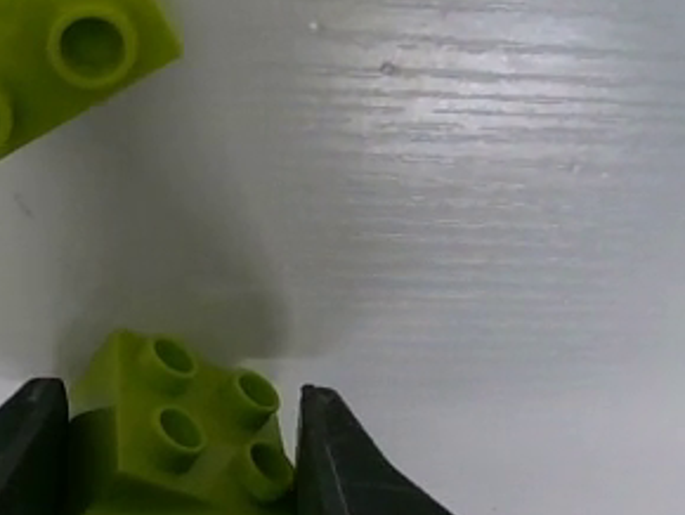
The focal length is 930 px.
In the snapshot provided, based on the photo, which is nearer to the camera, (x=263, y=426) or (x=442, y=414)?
(x=263, y=426)

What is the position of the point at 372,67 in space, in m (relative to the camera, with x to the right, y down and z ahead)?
(0.004, -0.026, 0.131)

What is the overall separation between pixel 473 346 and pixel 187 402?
0.182 ft

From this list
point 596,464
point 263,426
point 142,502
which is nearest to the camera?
point 142,502

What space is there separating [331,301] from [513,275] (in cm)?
3.1

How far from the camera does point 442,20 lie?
130 mm

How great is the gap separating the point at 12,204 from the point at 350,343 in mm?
62

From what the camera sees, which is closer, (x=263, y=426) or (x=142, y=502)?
(x=142, y=502)

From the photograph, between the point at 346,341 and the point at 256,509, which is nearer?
the point at 256,509

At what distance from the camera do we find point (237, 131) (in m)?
0.13

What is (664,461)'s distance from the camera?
7.88 inches

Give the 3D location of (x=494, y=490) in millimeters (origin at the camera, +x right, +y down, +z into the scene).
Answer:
(31, 48, 194)

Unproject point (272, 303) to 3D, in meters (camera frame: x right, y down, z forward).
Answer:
(-0.012, 0.008, 0.151)

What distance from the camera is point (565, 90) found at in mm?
141

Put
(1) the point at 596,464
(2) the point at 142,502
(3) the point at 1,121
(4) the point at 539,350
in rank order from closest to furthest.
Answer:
(3) the point at 1,121
(2) the point at 142,502
(4) the point at 539,350
(1) the point at 596,464

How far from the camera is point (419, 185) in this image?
145 mm

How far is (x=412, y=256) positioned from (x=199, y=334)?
0.04m

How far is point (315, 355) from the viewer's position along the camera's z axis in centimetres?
16.0

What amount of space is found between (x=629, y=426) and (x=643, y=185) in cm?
5.8

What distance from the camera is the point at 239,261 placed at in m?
0.14

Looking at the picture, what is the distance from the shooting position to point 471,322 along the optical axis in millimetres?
164

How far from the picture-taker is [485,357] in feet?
0.56

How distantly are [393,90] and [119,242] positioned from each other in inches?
1.79
